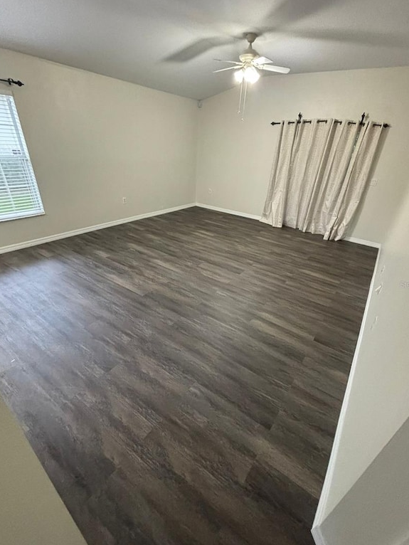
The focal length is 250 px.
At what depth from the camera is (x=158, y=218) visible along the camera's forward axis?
5.12m

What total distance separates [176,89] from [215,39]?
1.97m

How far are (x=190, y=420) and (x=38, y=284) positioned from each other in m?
2.24

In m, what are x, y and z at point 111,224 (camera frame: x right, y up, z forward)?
(-1.63, 0.82, 4.50)

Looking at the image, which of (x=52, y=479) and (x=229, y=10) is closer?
(x=52, y=479)

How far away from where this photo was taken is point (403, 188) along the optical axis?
372 centimetres

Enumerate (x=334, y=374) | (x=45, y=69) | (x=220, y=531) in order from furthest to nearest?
(x=45, y=69), (x=334, y=374), (x=220, y=531)

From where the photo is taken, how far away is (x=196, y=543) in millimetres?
971

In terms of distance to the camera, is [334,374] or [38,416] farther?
[334,374]

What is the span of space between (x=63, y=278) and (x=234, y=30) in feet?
10.1

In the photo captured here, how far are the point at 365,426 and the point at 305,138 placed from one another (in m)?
4.50

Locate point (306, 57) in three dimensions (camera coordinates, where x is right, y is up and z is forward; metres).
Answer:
(1.28, 2.67, 3.27)

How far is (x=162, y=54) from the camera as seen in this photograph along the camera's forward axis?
3142mm

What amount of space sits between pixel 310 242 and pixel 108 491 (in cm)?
415

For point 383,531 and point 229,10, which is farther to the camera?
point 229,10

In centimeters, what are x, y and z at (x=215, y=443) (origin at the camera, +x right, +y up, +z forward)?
(6, -93, 132)

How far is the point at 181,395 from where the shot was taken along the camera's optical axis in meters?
1.58

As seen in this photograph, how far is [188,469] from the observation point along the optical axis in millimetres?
1205

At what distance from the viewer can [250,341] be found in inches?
81.3

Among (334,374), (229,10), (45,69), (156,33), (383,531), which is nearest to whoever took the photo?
(383,531)

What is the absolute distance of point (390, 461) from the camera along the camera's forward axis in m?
0.64

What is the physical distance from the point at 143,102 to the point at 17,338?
4.09 meters

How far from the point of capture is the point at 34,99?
10.4ft
